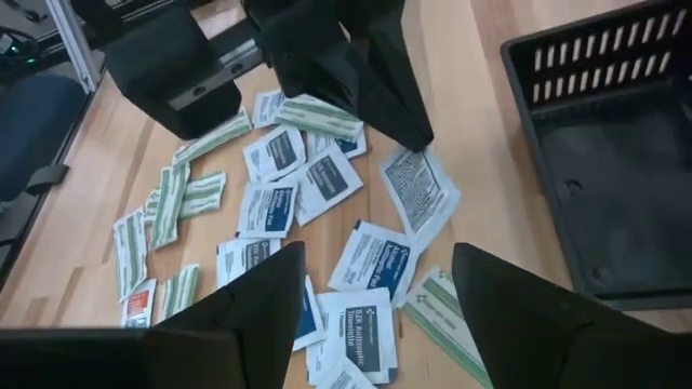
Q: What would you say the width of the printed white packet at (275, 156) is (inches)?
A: 2.2
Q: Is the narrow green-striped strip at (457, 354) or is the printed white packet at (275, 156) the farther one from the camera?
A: printed white packet
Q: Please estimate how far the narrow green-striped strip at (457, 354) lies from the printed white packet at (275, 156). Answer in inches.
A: 8.1
